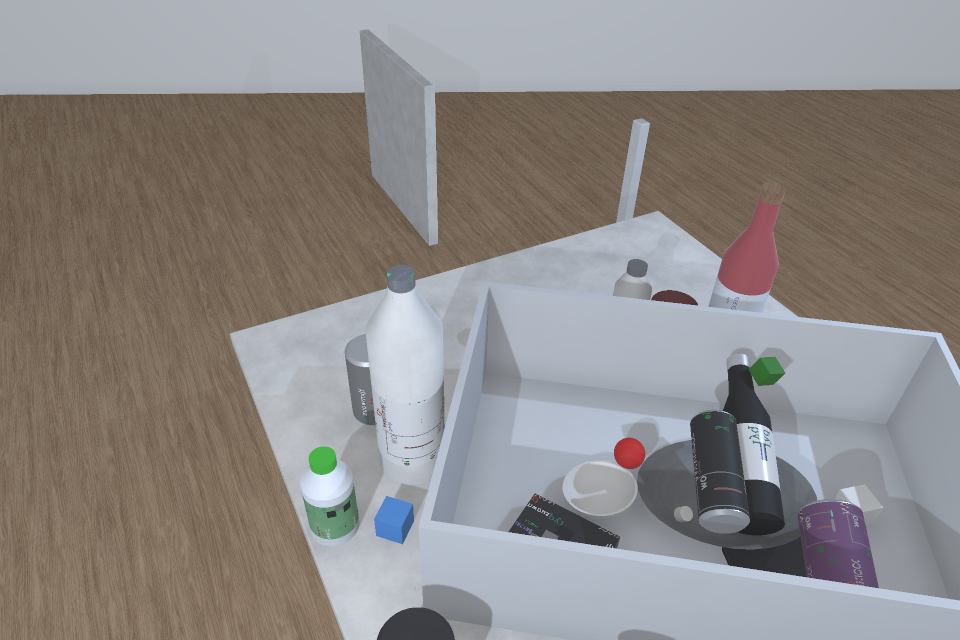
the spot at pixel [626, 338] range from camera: 1003 millimeters
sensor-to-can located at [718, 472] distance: 787 millimeters
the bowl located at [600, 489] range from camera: 923 millimeters
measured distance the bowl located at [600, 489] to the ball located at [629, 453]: 65 millimeters
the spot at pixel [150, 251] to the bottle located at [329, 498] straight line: 2019 millimeters
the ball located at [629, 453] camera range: 898 millimeters
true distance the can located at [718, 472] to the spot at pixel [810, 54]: 3504 millimeters
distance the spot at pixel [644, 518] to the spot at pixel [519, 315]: 316 millimeters
